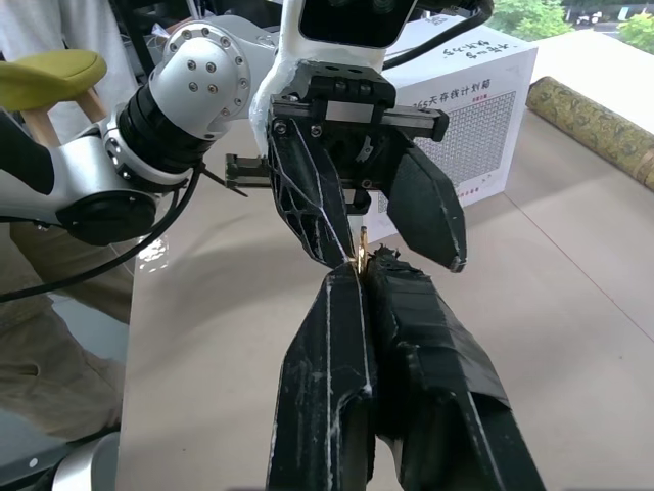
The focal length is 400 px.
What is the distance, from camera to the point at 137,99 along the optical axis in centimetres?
25.8

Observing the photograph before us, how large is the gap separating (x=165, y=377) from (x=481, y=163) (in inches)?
12.52

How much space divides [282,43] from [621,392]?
272mm

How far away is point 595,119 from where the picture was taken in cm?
42.1

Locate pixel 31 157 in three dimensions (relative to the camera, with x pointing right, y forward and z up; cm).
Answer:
(-17.6, 24.3, 5.3)

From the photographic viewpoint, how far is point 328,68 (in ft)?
0.536

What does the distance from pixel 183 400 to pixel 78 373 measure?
63.3cm

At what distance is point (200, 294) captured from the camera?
0.347 meters

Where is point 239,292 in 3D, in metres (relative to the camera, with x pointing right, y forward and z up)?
(-0.069, 0.342, -0.040)

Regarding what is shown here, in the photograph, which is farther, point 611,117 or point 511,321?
point 611,117

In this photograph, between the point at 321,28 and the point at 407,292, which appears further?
the point at 321,28

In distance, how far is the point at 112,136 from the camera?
0.262 m

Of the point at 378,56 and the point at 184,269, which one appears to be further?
the point at 184,269

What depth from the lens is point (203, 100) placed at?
0.237m

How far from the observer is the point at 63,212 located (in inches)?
10.23

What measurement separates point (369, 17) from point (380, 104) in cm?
3.6

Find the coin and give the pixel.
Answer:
(362, 243)

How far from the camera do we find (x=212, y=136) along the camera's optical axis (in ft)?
0.859
